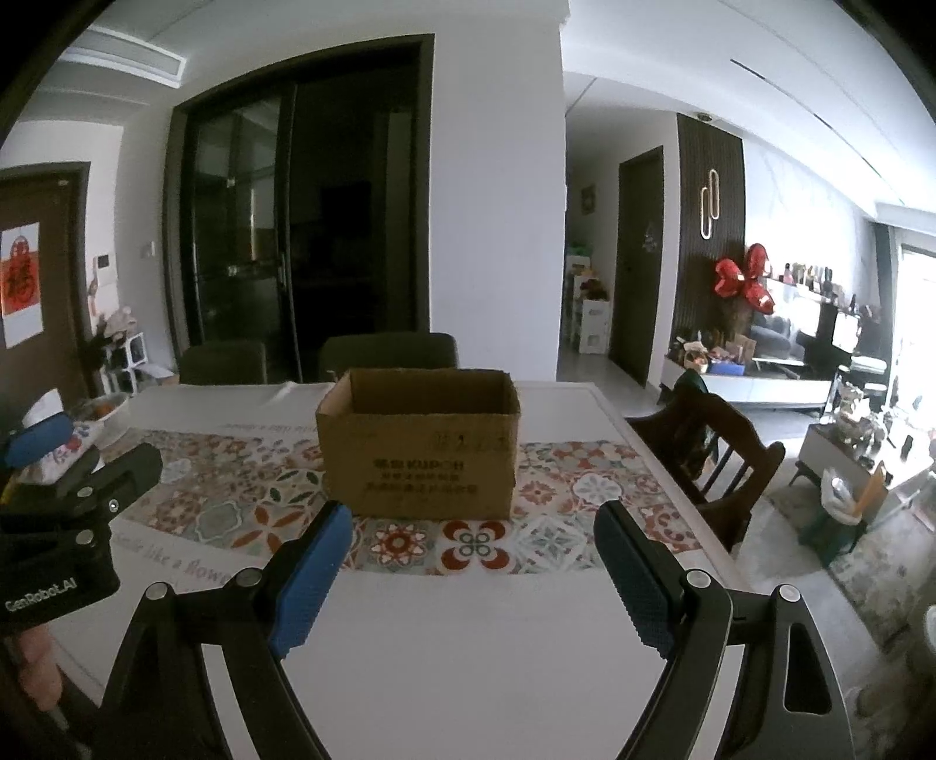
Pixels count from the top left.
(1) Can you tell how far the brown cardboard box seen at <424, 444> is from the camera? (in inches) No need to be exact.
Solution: 15 in
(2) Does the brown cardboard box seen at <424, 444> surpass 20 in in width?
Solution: No
